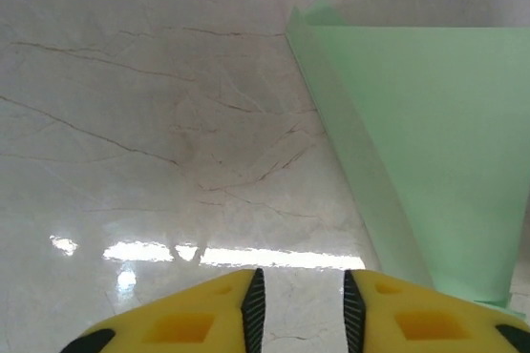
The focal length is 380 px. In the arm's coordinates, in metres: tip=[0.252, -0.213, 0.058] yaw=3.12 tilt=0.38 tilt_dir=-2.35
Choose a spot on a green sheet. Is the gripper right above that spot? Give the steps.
Green sheet: pixel (432, 112)
Going straight down, the gripper lands at: (270, 227)
Offset right in the picture ≈ 0.059 m
Offset up in the picture ≈ 0.039 m
Picture right, in the arm's axes = (cos(yaw), sin(yaw)) = (cos(3.12), sin(3.12)) = (-1.000, 0.022)
Picture up, in the arm's axes = (-sin(yaw), cos(yaw)) = (-0.022, -1.000)
Move = offset right × picture right + offset up × picture up = 0.059 × (-1.000, 0.022) + 0.039 × (-0.022, -1.000) = (-0.060, -0.038) m
Goal = tip + move = (0.252, -0.213) + (-0.060, -0.038) = (0.192, -0.251) m
Distance to move = √((-0.060)² + (-0.038)²) = 0.071 m
Lined up (within 0.02 m)? 0.071 ≥ 0.02, so no
